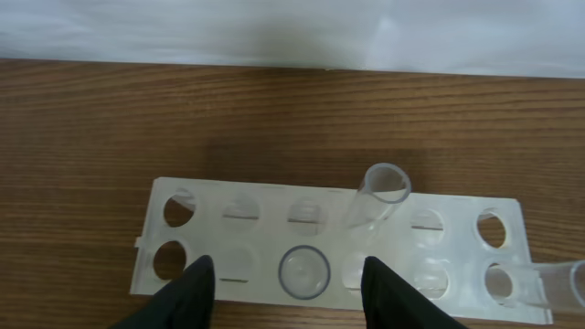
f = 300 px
Input: Give the vertical distance between the gripper's pointing direction and the test tube seen at [537, 296] in the hand-mounted camera view.
a: down 3.1 cm
b: up 3.1 cm
Output: a: down 3.1 cm
Input: how far ahead along the gripper direction is the test tube seen at [537, 296]
a: 2.0 cm
b: 3.4 cm
c: 5.9 cm
Output: a: 2.0 cm
Input: The gripper needs to line up with the test tube seen at [537, 296]; what side-to-side move does that take?
a: left 10.7 cm
b: right 10.7 cm
Output: b: right 10.7 cm
